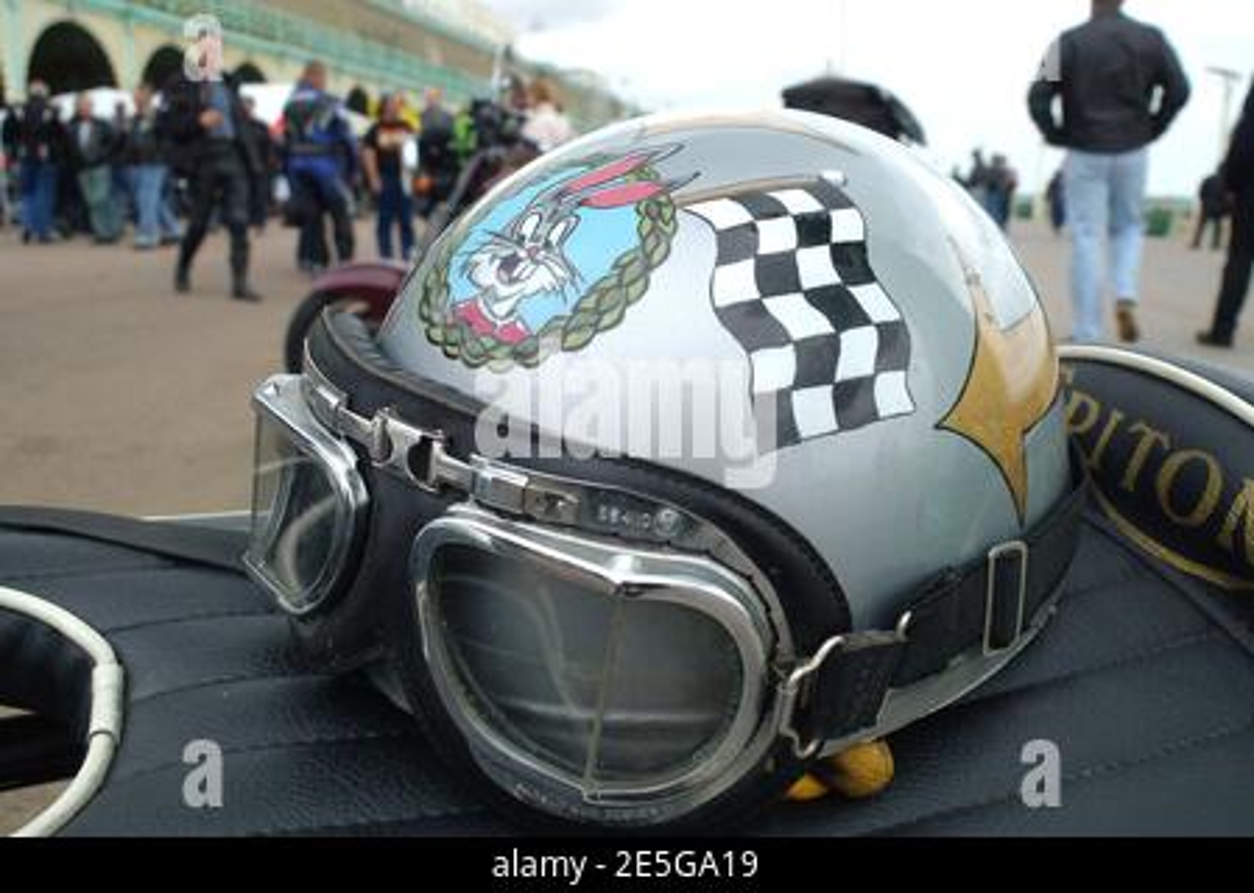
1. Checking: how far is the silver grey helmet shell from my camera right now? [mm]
575 millimeters.
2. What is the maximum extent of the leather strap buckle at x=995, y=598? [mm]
39 millimeters.
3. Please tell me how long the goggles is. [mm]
232 millimeters.
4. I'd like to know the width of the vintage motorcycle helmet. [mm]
221 millimeters.
